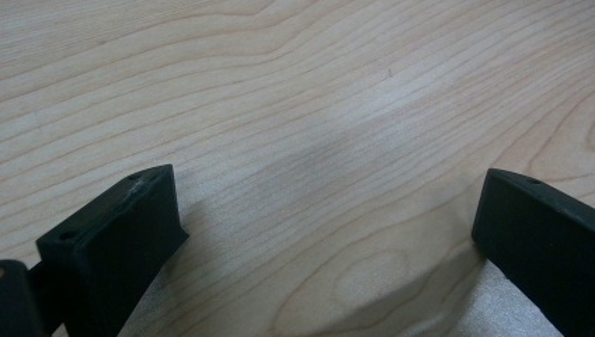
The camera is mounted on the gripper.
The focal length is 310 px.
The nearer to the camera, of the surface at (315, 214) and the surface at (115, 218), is the surface at (115, 218).
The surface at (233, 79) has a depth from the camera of 122 mm.
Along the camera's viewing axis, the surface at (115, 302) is 60 mm out.
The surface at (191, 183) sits 103 mm from the camera.
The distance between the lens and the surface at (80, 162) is 107 mm.
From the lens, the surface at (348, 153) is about 108 mm away.
